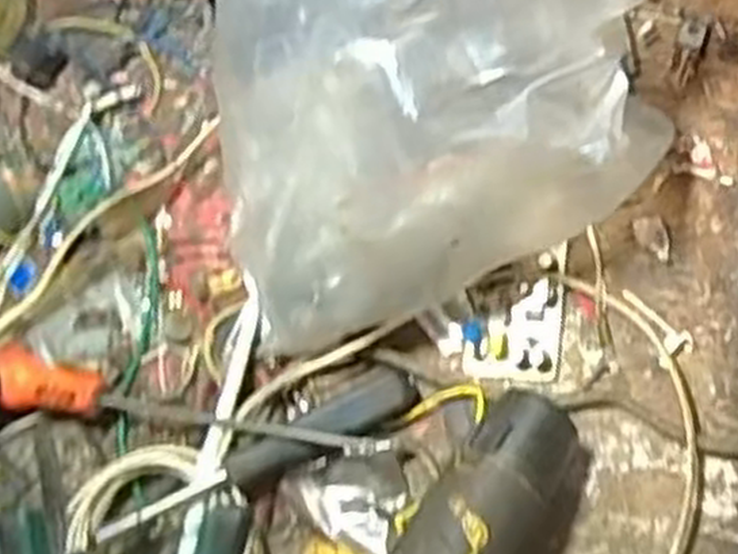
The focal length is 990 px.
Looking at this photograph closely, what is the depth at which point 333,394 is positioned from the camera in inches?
21.76

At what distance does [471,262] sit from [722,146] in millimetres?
162

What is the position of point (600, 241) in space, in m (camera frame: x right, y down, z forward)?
(0.126, -0.019, 0.526)

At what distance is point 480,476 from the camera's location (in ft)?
1.525

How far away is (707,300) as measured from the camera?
508mm

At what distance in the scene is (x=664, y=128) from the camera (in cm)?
49.8

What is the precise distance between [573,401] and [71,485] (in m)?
0.275

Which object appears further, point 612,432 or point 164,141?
point 164,141

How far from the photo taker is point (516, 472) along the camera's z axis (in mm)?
466

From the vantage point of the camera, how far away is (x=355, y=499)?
1.735 feet

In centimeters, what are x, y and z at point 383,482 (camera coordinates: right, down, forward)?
(1.0, 10.4, 52.6)

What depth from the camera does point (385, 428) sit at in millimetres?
532

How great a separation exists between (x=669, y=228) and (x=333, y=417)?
0.202 m

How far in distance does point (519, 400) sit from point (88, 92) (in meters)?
0.325

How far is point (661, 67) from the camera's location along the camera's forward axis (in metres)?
0.541

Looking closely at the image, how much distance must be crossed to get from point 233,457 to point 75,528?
0.094 m

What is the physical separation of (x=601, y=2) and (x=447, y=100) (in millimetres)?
88

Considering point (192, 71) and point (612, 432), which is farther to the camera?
point (192, 71)

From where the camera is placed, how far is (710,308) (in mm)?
507

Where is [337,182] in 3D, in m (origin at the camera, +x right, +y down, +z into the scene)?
(-0.015, -0.051, 0.534)
